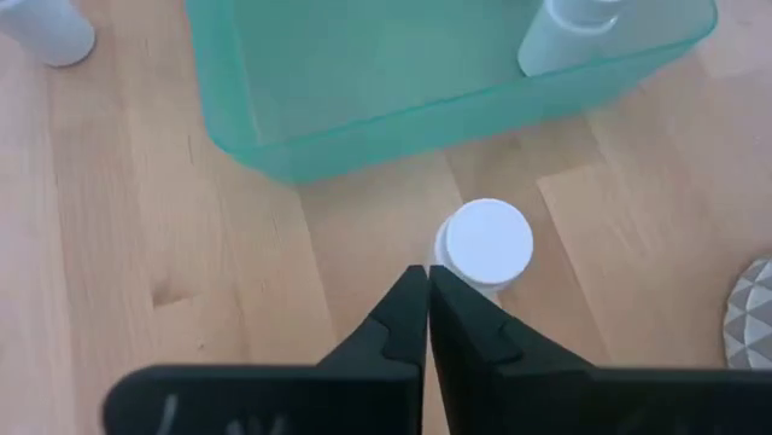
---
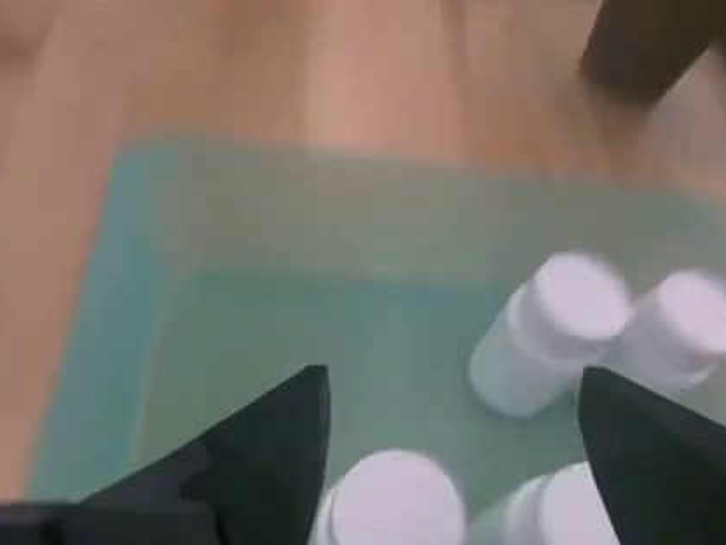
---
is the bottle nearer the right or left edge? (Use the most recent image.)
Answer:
right
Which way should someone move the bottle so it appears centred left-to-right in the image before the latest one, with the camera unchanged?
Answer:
left
